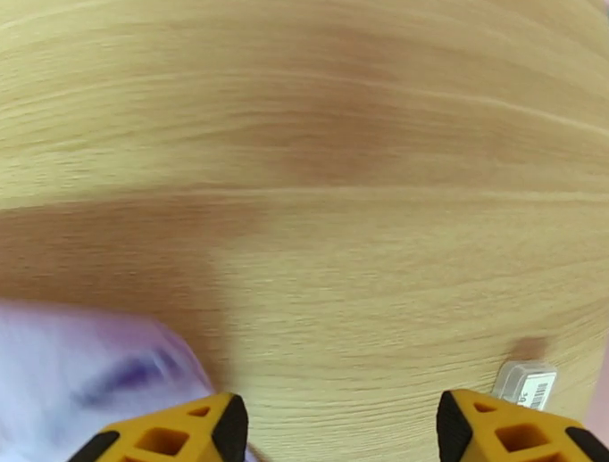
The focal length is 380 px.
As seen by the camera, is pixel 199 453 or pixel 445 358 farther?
pixel 445 358

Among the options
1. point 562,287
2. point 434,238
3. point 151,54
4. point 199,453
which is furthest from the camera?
point 562,287

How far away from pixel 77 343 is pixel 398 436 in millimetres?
161

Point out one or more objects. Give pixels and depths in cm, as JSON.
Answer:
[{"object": "small white label", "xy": [529, 383], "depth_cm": 16.5}]

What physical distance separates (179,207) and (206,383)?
0.073 meters

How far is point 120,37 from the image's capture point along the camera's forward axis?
122 mm

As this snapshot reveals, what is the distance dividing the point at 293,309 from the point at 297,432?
0.062 m

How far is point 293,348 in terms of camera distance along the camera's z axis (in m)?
0.151

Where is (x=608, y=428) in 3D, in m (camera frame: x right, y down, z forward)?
(0.305, 0.208, 0.238)

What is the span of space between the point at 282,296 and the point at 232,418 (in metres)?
0.069

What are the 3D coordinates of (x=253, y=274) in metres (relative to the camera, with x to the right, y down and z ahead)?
(-0.020, 0.017, 0.144)

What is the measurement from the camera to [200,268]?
5.49 inches

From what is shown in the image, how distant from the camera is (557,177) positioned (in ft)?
0.576

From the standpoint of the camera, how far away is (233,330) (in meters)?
0.145

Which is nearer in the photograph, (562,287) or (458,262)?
(458,262)

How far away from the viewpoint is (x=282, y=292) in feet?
0.484

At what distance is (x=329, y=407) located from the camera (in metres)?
0.158

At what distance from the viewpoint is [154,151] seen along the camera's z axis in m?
0.131
